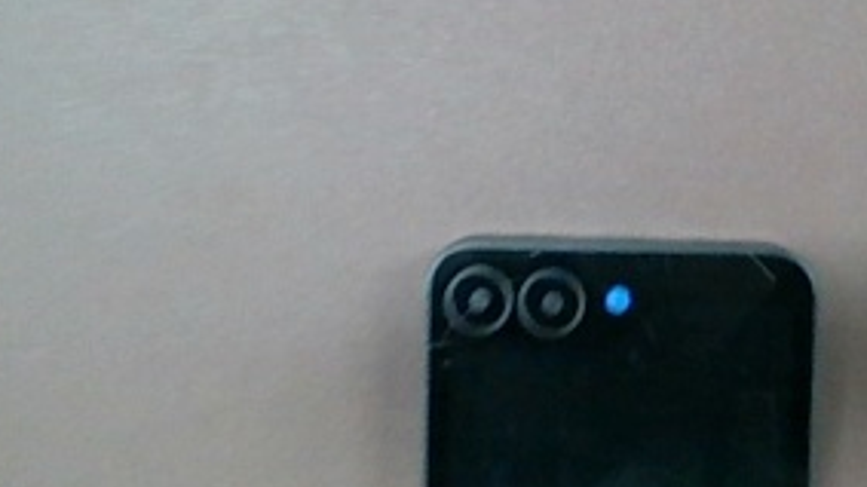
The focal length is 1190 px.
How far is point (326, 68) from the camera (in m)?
0.23
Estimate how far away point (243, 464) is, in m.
0.23
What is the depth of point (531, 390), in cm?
22.2
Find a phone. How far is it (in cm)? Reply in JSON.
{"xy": [620, 387], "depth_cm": 22.2}
